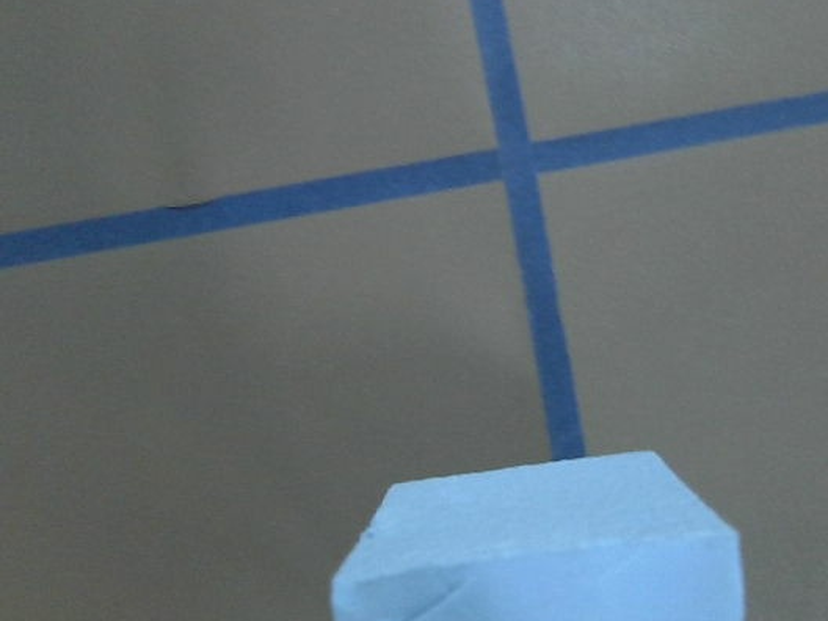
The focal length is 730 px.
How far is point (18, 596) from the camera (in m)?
0.204
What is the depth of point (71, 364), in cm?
20.9
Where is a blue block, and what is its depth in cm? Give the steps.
Position in the image: (581, 570)
Endpoints: (341, 567), (740, 567)
Apparent size = 740 - 341 = 399 px
Real size ~ 5.8 cm
Distance = focal length * real size / apparent size = 730 * 5.8 / 399 = 10.6 cm
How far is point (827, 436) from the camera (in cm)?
21.5
